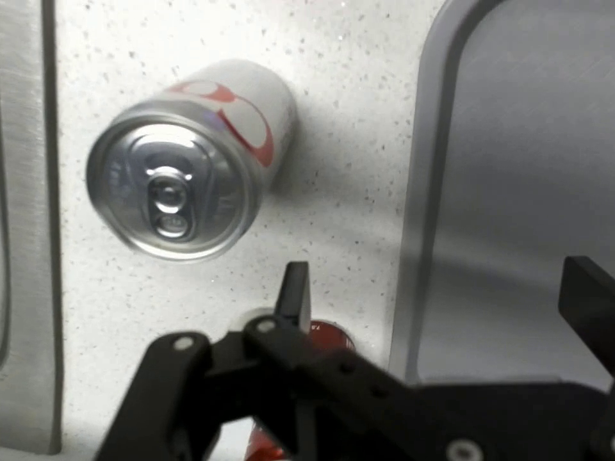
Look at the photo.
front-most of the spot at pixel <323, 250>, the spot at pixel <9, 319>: the spot at pixel <323, 250>
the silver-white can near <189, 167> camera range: 6.0 inches
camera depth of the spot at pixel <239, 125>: 6.3 inches
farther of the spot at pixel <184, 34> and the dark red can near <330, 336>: the dark red can near <330, 336>
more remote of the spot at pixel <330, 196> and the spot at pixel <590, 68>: the spot at pixel <330, 196>
